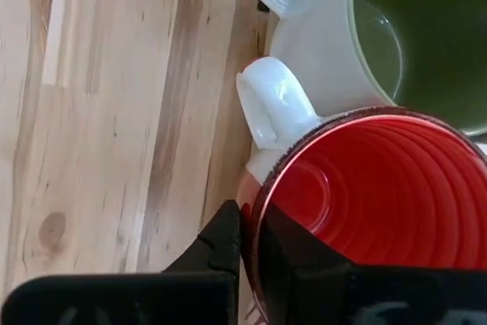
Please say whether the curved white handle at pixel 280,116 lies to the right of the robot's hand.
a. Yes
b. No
a.
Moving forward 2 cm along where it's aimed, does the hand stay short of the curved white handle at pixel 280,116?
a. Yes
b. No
b.
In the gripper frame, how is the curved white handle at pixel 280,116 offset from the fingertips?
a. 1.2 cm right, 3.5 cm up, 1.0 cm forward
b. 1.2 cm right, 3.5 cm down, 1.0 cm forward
a.
